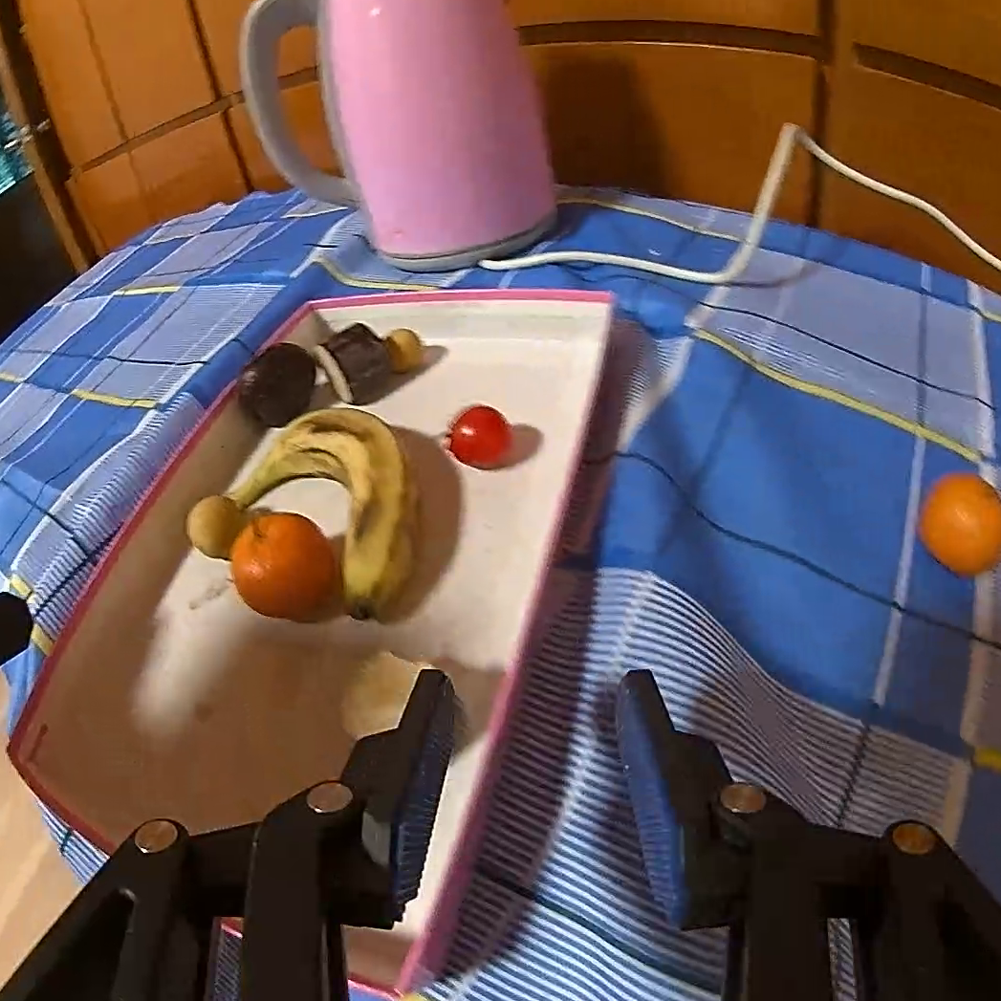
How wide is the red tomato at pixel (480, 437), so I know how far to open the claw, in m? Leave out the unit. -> 0.026
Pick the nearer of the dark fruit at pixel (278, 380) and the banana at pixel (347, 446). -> banana
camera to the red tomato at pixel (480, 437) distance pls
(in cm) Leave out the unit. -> 23.4
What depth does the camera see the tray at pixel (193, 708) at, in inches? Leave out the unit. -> 7.4
